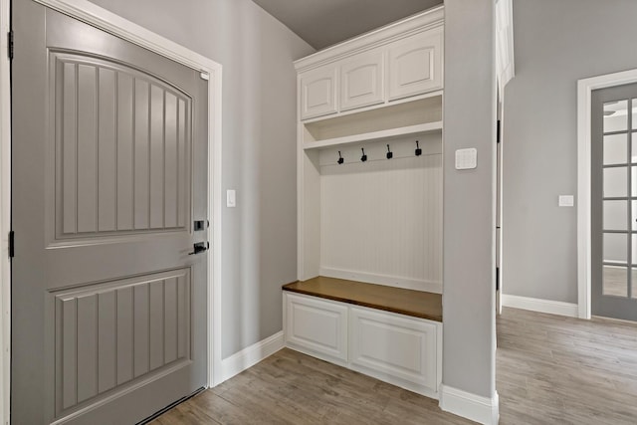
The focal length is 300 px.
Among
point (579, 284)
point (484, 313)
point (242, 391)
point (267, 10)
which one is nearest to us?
point (484, 313)

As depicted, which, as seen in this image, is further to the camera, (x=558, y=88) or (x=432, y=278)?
(x=558, y=88)

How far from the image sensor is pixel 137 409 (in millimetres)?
1610

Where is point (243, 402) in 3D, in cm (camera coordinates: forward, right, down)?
(181, -46, 116)

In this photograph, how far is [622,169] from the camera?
116 inches

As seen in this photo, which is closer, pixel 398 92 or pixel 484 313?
pixel 484 313

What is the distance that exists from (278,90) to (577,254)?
3419 mm

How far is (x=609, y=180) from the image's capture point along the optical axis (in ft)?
9.86

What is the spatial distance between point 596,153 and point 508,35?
1.56 metres

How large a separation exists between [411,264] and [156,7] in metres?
2.45

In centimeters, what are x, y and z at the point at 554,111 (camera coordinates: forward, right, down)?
(319, 255, -108)

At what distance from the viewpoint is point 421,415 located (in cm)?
168

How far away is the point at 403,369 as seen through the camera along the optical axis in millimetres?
1942

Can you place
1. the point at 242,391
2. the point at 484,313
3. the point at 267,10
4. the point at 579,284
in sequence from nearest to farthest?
1. the point at 484,313
2. the point at 242,391
3. the point at 267,10
4. the point at 579,284

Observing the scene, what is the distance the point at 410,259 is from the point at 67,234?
2250 millimetres

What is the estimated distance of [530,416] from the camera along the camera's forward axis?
5.42ft

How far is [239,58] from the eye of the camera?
217 centimetres

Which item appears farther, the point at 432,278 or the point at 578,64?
the point at 578,64

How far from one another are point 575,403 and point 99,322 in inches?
106

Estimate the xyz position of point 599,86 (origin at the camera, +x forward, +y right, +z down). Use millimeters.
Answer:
(2971, 2822, -1269)

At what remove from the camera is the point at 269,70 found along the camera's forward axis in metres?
2.42

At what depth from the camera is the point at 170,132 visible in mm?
1752

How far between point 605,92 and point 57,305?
470 cm
